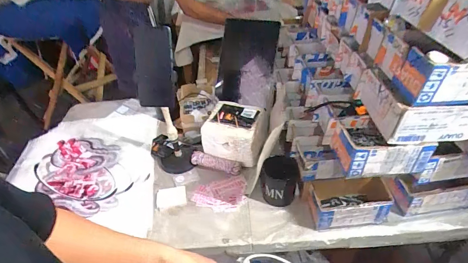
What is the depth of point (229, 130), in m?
0.771
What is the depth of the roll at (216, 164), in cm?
80.7
